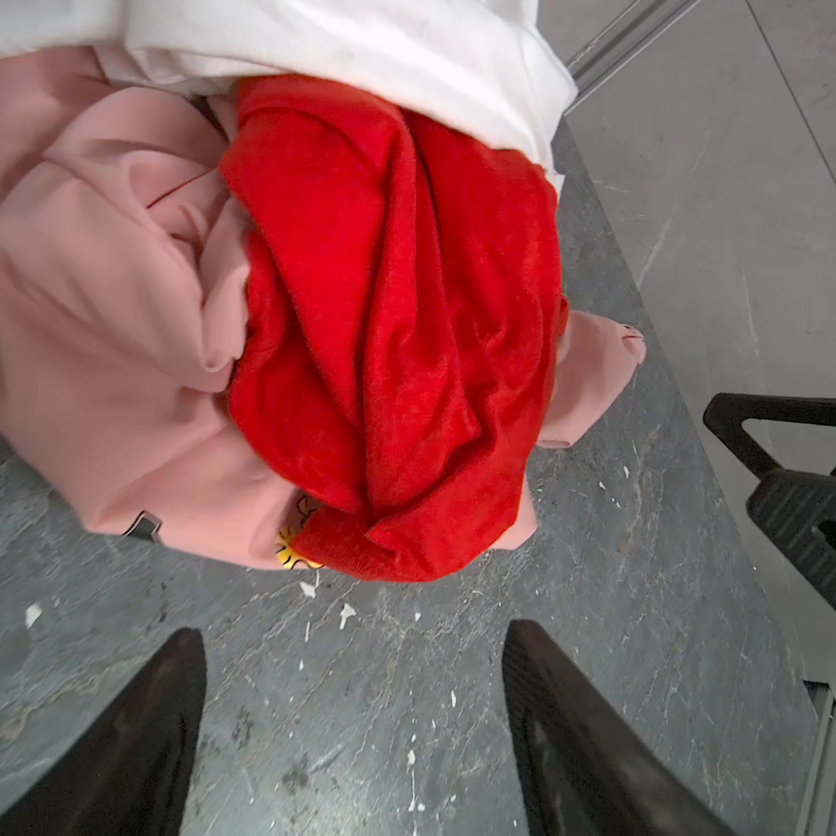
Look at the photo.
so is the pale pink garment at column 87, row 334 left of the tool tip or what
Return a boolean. true
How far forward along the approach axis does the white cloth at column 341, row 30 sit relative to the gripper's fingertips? 135 millimetres
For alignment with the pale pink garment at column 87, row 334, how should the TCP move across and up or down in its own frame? 90 millimetres left; 29 millimetres up
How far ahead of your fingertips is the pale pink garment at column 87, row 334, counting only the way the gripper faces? 93 millimetres
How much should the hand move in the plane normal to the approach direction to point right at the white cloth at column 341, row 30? 3 millimetres left; 115 millimetres up
